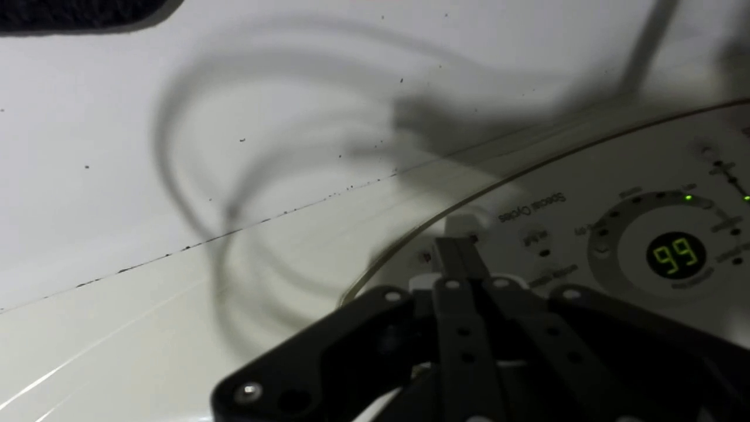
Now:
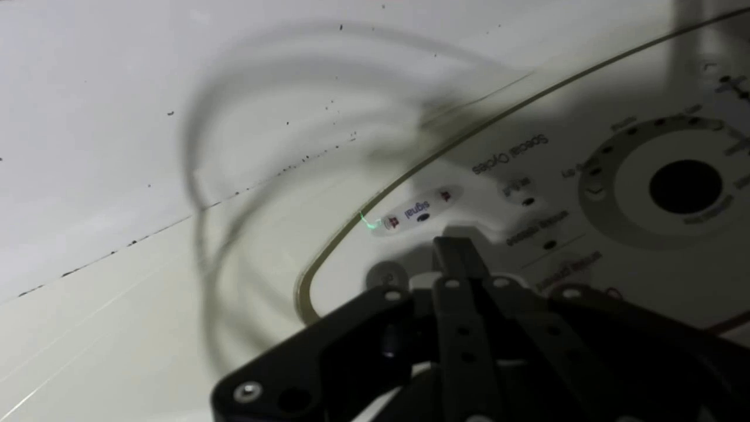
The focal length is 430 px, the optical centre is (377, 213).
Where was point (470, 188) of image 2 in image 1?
[496, 235]
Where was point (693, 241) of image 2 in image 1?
[678, 303]
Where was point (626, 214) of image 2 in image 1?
[625, 273]
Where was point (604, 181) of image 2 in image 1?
[610, 243]
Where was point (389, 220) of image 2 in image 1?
[423, 255]
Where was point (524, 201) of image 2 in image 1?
[541, 252]
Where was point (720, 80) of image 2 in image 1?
[714, 163]
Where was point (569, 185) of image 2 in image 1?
[580, 242]
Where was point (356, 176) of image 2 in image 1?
[395, 211]
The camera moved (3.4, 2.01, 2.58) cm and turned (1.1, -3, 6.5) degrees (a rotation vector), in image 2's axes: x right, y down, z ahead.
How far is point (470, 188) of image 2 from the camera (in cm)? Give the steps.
In image 1: (496, 235)
Lens distortion: small
Without the rotation = (496, 235) rotated by (-1.1, 3, -6.5) degrees = (523, 229)
Disparity in x = 523 - 470 = 53 px
Pixels from centre = 523 - 377 = 146 px
Depth = (focal length · move right - pixels from centre · move ahead) / disparity = (430 · 3.4 - 146 · 2.58) / 53 = (1462 - 376.68) / 53 = 1085.32 / 53 = 20.5 cm
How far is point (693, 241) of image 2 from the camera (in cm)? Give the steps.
In image 1: (678, 303)
Lens distortion: small
Without the rotation = (678, 303) rotated by (-1.1, 3, -6.5) degrees = (723, 278)
Disparity in y = 278 - 241 = 37 px
Pixels from centre = 278 - 213 = 65 px
Depth = (focal length · move down - pixels from centre · move ahead) / disparity = (430 · 2.01 - 65 · 2.58) / 37 = (864.3 - 167.7) / 37 = 696.6 / 37 = 18.8 cm
